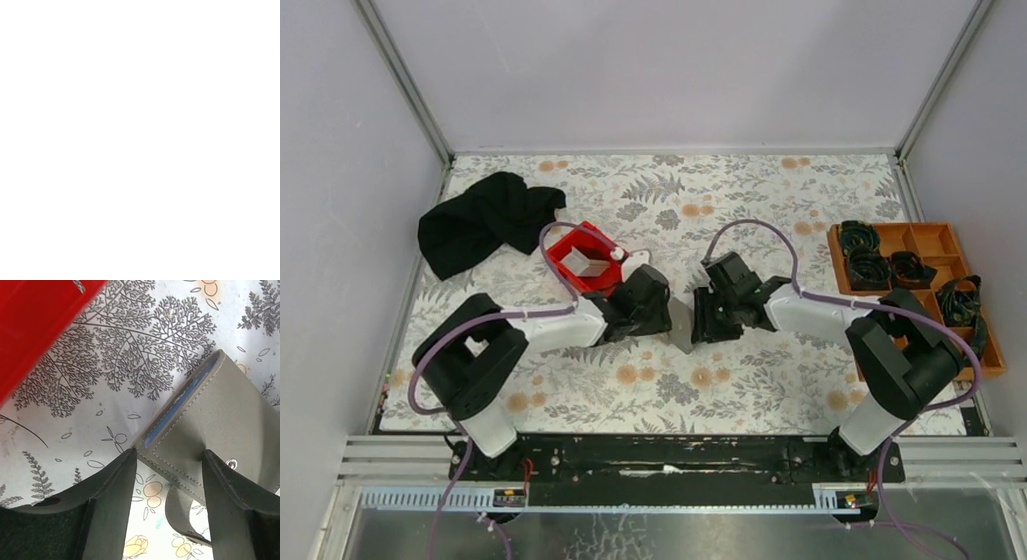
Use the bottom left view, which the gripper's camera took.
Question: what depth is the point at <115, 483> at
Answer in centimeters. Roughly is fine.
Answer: 10

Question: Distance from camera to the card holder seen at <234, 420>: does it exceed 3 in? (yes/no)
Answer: Yes

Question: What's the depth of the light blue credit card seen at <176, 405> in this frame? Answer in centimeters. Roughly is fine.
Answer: 14

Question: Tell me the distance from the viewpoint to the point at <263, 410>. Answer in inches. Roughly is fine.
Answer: 6

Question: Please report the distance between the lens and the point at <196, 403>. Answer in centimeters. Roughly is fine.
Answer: 14

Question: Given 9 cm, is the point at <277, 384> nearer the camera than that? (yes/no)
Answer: No

